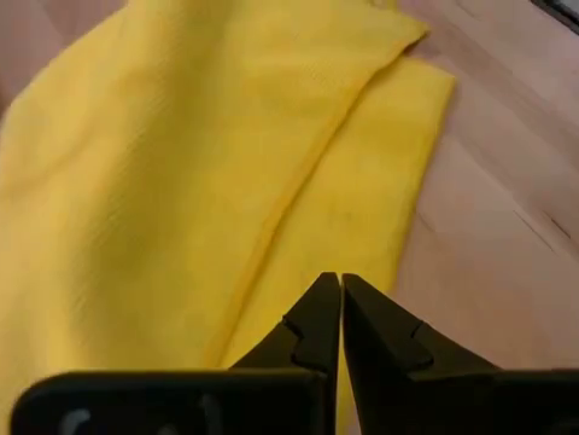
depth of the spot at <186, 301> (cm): 14.1
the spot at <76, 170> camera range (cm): 15.3
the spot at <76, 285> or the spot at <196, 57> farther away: spot at <196, 57>
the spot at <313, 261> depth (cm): 15.1
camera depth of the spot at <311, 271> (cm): 14.9
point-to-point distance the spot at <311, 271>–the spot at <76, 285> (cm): 8.2
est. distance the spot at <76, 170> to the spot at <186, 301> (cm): 6.7
